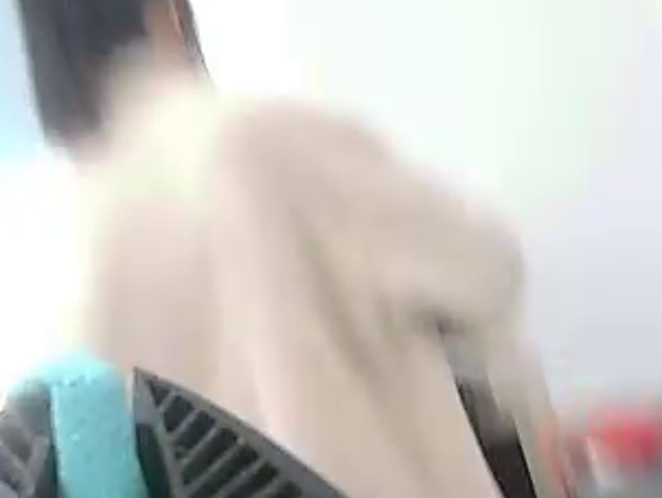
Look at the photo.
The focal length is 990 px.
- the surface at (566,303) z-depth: 1.778m
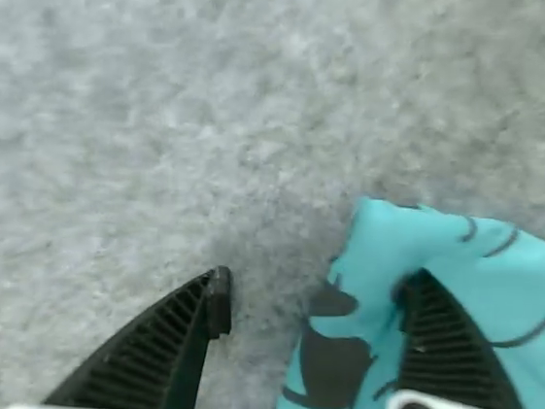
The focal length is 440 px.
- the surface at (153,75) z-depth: 0.102m
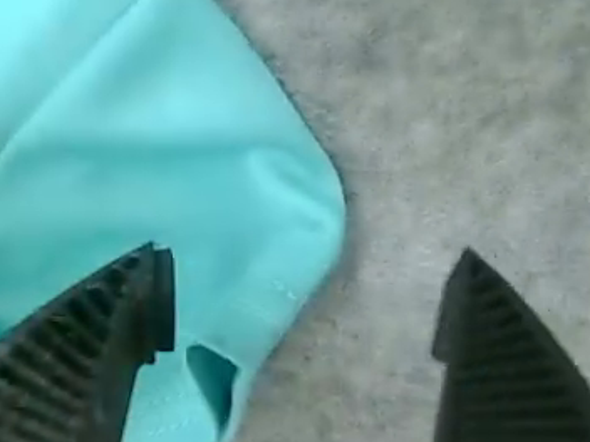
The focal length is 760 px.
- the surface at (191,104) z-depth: 0.145m
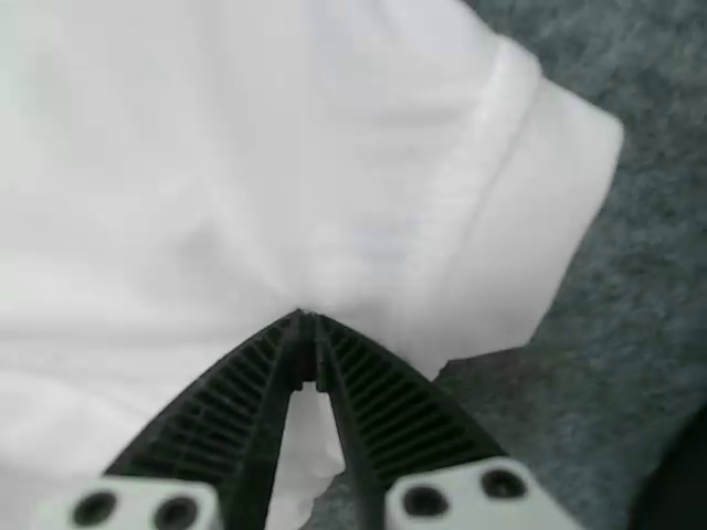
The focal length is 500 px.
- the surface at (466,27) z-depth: 0.091m
